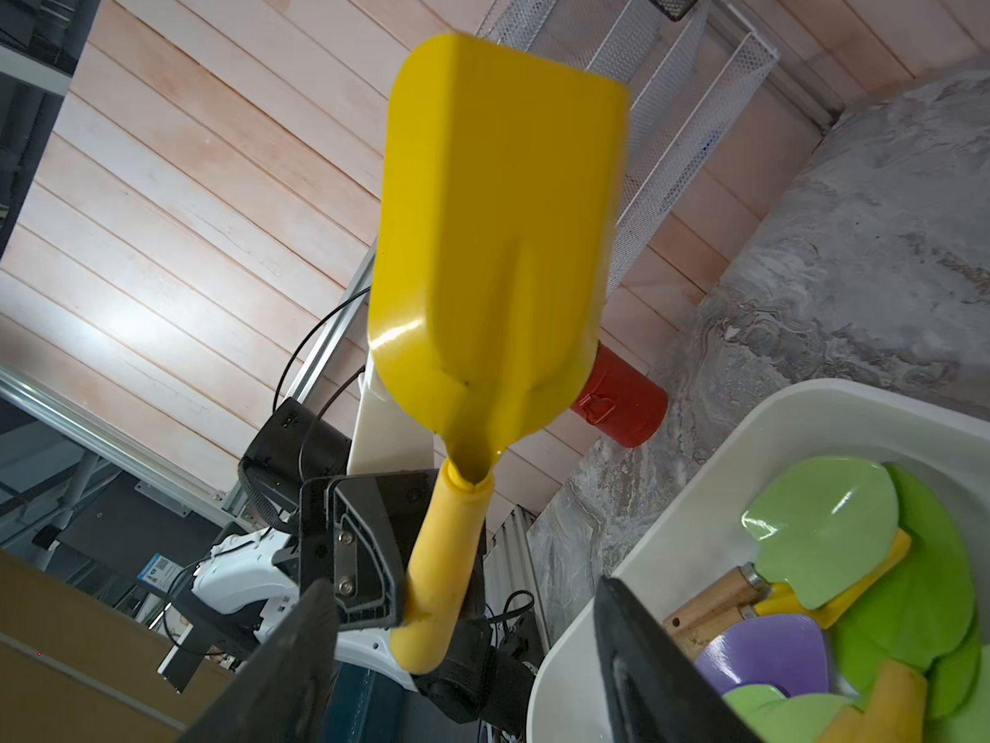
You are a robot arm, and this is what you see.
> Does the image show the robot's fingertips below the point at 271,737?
no
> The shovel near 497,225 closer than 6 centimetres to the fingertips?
no
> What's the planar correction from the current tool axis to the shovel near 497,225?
0.5 centimetres right and 7.3 centimetres up
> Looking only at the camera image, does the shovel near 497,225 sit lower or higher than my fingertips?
higher
